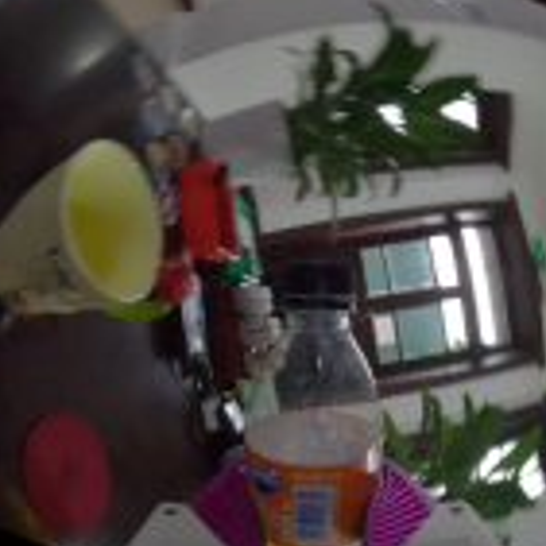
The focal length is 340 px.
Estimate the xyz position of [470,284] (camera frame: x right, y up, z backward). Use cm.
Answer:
(242.5, -7.9, -368.5)

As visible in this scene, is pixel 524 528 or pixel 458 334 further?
pixel 458 334

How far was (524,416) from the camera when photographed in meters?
2.810

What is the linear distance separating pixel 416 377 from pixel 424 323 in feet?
2.485

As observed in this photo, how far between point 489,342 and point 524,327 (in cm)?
51.0

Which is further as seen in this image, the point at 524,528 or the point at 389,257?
the point at 389,257

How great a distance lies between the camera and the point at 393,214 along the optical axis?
152.08 inches

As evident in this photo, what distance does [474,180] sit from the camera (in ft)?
11.757

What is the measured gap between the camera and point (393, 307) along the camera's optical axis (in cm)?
393.6

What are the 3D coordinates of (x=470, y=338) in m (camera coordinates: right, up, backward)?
(2.419, -0.753, -3.599)

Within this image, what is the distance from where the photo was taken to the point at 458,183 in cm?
363.8

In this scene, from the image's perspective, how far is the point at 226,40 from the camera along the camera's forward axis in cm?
109.2

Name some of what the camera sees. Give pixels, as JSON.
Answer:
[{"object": "dark table", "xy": [29, 121]}, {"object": "clear plastic bottle", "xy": [315, 470]}, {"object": "window", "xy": [455, 288]}, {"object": "yellow cup", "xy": [83, 230]}]

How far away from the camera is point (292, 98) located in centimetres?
120.8

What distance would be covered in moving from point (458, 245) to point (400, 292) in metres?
0.984

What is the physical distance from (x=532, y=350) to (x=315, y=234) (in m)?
3.005

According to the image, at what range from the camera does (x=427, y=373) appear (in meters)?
3.368
